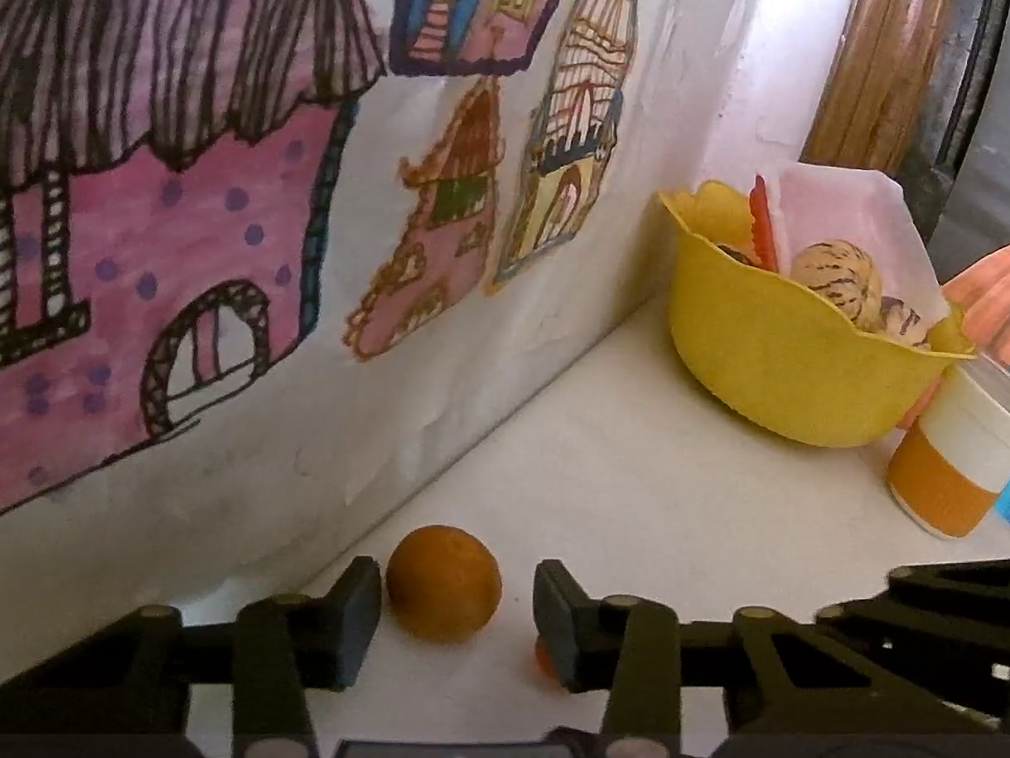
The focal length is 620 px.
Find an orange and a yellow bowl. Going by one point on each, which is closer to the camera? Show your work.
Orange: at (444, 584), depth ≈ 15.5 cm
Yellow bowl: at (784, 366), depth ≈ 27.9 cm
Depths: 15.5 < 27.9
Answer: orange
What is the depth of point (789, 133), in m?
0.38
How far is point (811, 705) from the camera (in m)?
0.06
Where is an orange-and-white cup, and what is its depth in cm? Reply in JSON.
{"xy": [954, 462], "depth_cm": 27.3}
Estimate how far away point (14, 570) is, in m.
0.07
